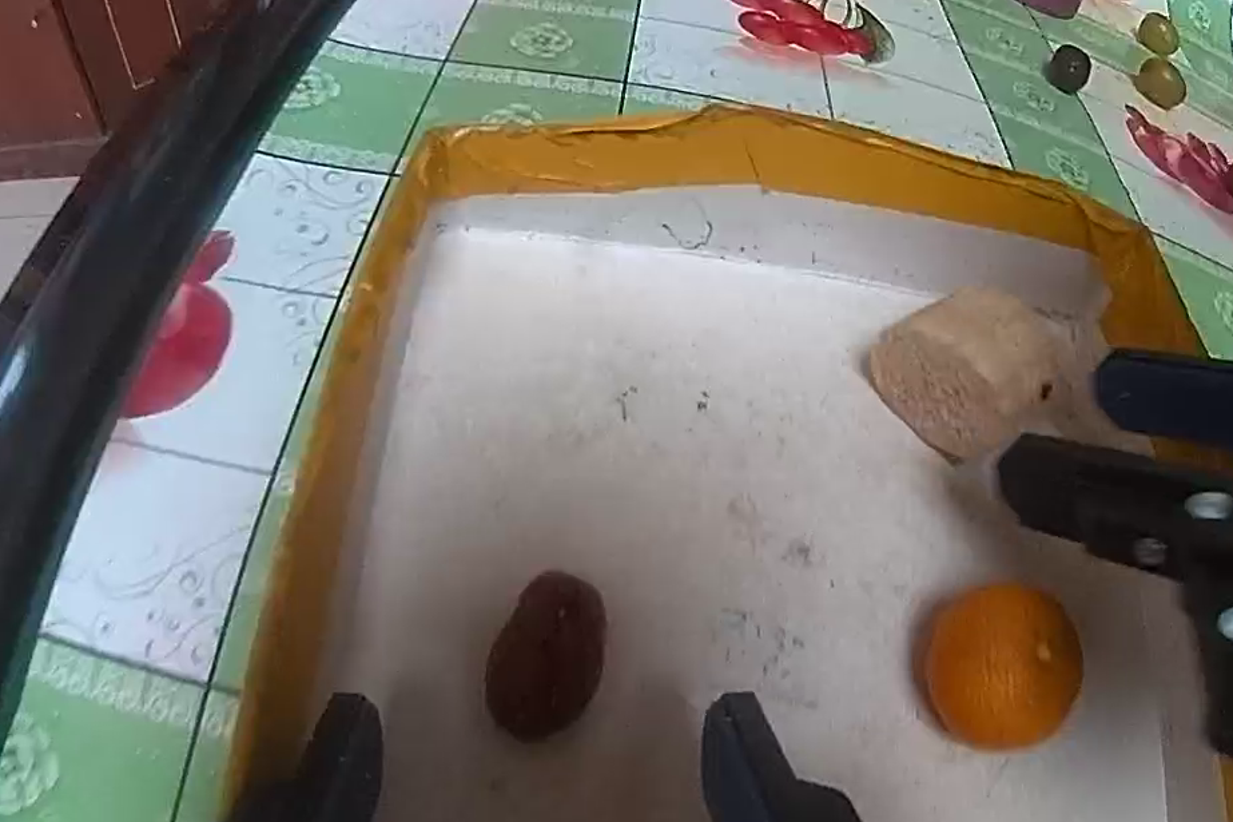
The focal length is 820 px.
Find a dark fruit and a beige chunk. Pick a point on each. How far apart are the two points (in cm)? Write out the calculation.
Dark fruit: pixel (547, 656), depth ~ 13.5 cm
Beige chunk: pixel (969, 368), depth ~ 15.0 cm
Difference in the image plane ~ 10.2 cm
Depth difference = 15.0 - 13.5 = 1.5 cm
Distance = sqrt(difference in the image plane**2 + depth difference**2) = sqrt(10.2**2 + 1.5**2) = 10.3 cm
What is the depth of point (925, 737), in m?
0.144
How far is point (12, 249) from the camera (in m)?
1.180
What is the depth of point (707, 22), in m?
0.255
